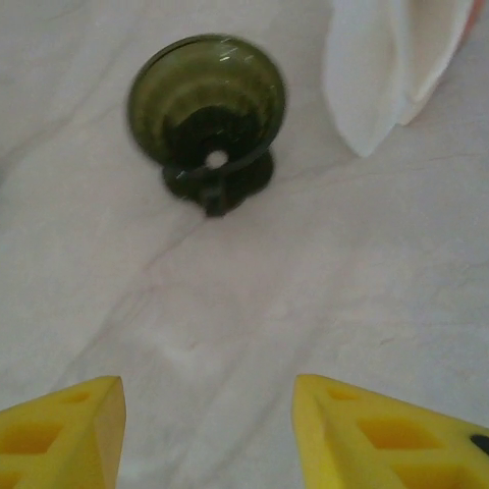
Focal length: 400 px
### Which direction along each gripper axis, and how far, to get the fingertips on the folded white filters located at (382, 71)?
Right: 13.7 cm, up: 5.8 cm, forward: 26.4 cm.

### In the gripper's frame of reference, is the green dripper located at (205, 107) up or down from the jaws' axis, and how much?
Up: 3.4 cm.

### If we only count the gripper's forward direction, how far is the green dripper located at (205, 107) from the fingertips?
Around 24.1 cm.

